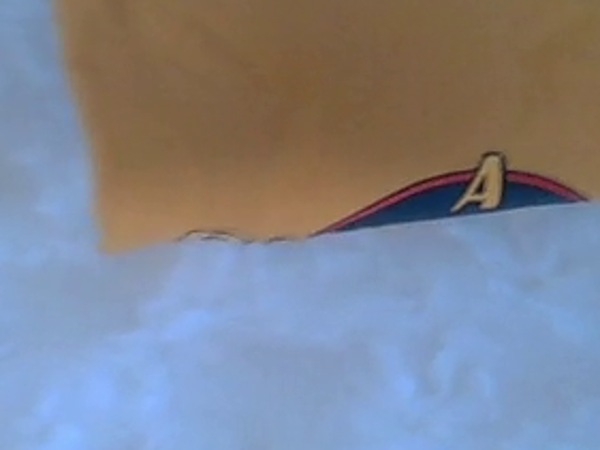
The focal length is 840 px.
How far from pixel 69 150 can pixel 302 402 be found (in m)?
0.120

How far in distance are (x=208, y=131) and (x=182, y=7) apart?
41 mm

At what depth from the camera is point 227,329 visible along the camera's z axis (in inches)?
11.33

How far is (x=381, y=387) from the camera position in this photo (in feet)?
0.961

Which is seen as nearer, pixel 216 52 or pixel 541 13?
pixel 216 52

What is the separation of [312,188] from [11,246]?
4.08 inches

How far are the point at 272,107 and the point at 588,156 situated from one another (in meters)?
0.114

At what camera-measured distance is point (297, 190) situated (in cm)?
27.0

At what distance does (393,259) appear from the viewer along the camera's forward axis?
307mm

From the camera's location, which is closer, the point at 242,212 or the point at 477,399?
the point at 242,212

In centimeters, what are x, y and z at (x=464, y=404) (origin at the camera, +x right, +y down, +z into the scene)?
(5.8, 6.4, 29.7)

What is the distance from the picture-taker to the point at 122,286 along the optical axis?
28.5 centimetres

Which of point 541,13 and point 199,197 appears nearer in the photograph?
point 199,197

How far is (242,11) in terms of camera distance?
0.888 feet

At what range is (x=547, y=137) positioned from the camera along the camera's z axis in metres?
0.291

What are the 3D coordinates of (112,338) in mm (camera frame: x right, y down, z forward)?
(-63, 38, 279)

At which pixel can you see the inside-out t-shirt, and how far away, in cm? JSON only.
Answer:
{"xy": [376, 18], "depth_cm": 27.6}

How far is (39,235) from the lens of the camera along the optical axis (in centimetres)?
28.4
